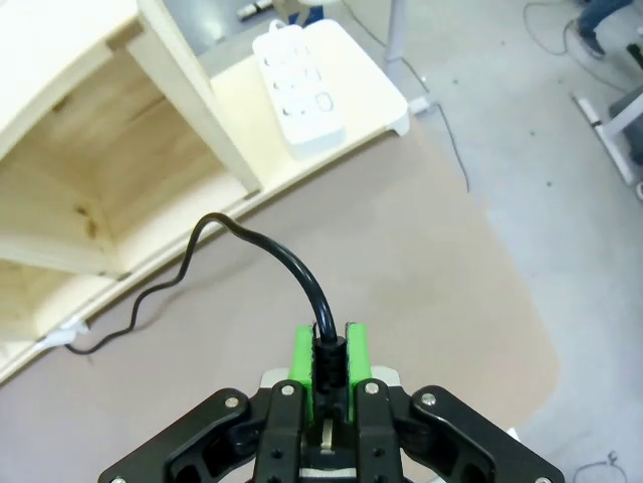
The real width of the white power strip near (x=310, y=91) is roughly 2.6 inches.
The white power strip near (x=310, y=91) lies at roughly 15.6 inches from the camera.
